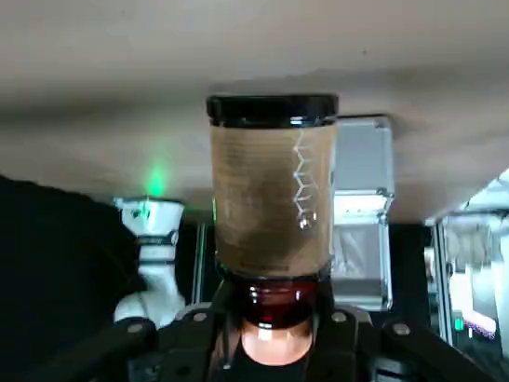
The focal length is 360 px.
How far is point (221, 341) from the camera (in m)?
0.110
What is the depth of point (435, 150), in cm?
66.4
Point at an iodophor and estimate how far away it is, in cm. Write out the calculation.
Pixel: (270, 192)
Opposite edges: (216, 229), (331, 229)
Span in the image = 331 - 216 = 115 px
Real span ≈ 3.8 cm
Distance = focal length * real span / span in the image = 360 * 3.8 / 115 = 11.9 cm
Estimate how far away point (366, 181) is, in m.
0.490
